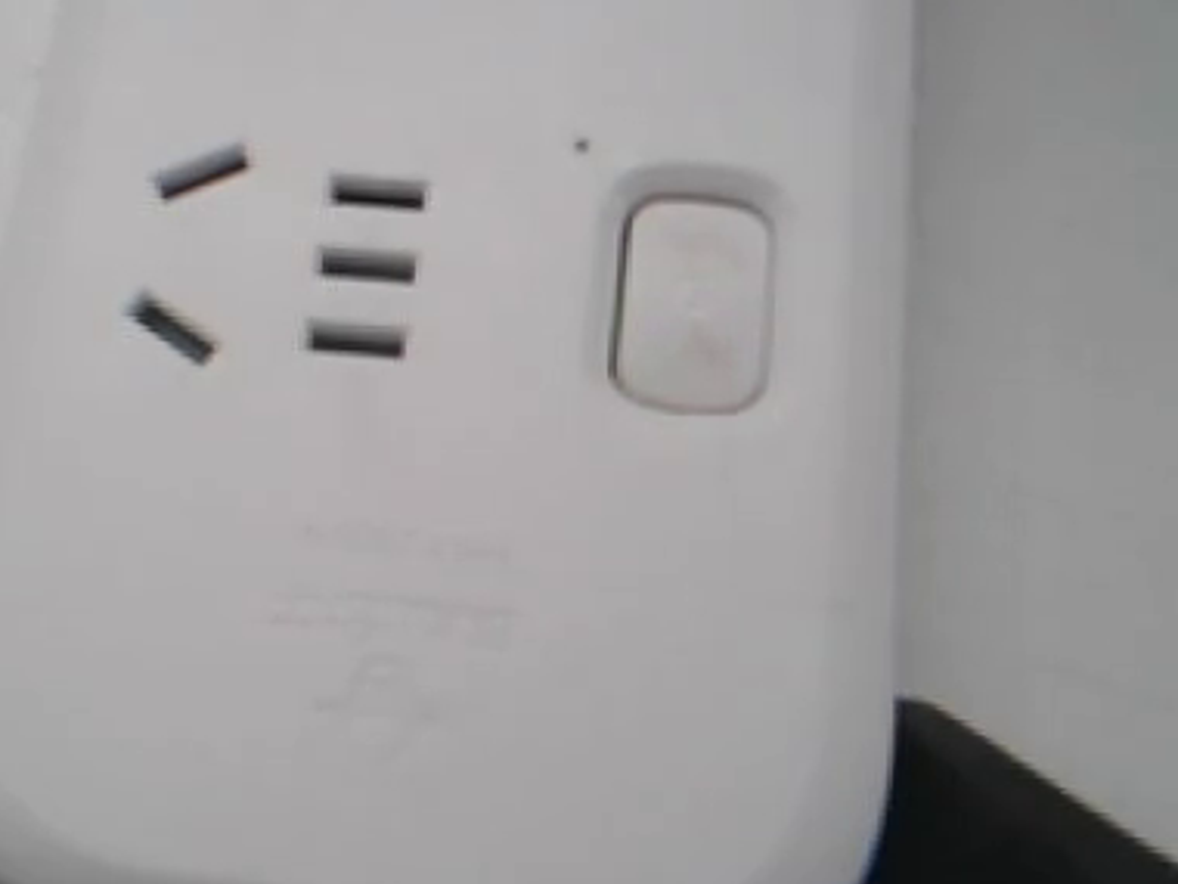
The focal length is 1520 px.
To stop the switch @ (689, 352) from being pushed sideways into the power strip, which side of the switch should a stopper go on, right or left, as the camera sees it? left
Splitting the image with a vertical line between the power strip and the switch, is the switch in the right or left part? right
